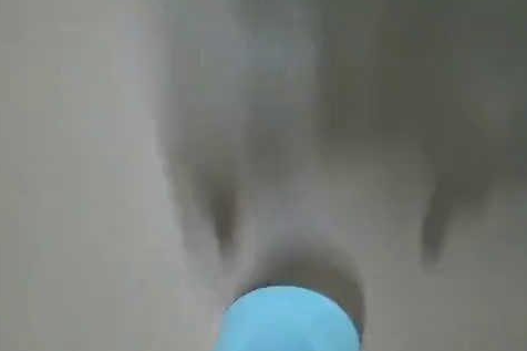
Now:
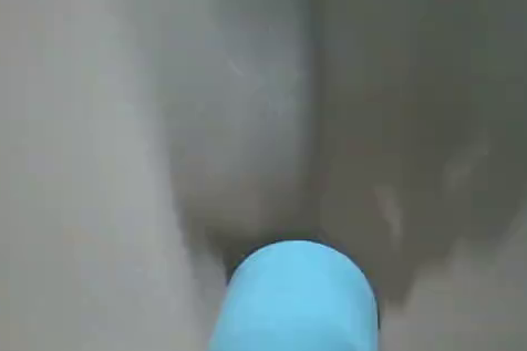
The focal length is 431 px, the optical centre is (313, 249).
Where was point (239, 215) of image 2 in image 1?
[234, 255]
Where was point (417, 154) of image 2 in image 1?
[386, 208]
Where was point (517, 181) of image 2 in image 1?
[470, 230]
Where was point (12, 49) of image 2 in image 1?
[38, 117]
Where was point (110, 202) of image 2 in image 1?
[121, 243]
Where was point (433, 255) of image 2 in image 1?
[400, 290]
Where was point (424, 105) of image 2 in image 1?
[391, 169]
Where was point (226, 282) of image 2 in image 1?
[221, 312]
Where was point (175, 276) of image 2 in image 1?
[177, 305]
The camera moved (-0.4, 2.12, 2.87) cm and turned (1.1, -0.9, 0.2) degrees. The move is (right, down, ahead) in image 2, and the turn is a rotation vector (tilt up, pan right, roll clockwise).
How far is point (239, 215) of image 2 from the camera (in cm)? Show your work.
Same point in image 1: (234, 255)
Lens distortion: small
Corrected for the turn = (234, 255) rotated by (-1.1, 0.9, -0.2) degrees = (241, 264)
Parallax in y = 264 - 215 = 49 px
Pixels from centre = 264 - 249 = 15 px
Depth = (focal length * move down - pixels from centre * move ahead) / parallax = (431 * 2.12 - 15 * 2.87) / 49 = (913.72 - 43.05) / 49 = 870.67 / 49 = 17.8 cm
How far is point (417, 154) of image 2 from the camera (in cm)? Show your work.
Same point in image 1: (386, 208)
Lens distortion: small
Corrected for the turn = (386, 208) rotated by (-1.1, 0.9, -0.2) degrees = (393, 216)
Parallax in y = 216 - 154 = 62 px
Pixels from centre = 216 - 249 = -33 px
Depth = (focal length * move down - pixels from centre * move ahead) / parallax = (431 * 2.12 - (-33) * 2.87) / 62 = (913.72 - (-94.71)) / 62 = 1008.43 / 62 = 16.3 cm
